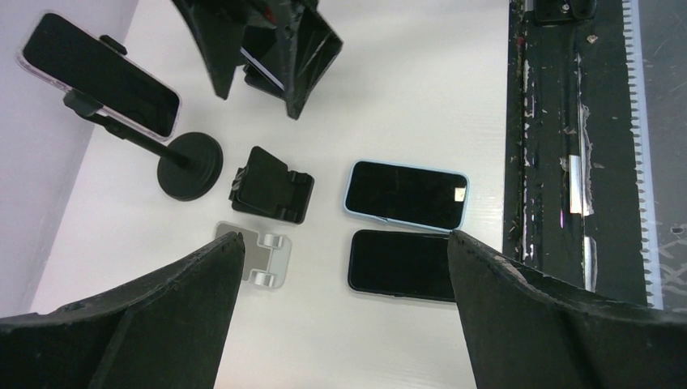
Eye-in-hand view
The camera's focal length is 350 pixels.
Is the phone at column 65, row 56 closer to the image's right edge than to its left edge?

no

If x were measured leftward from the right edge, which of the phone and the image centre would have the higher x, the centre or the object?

the object

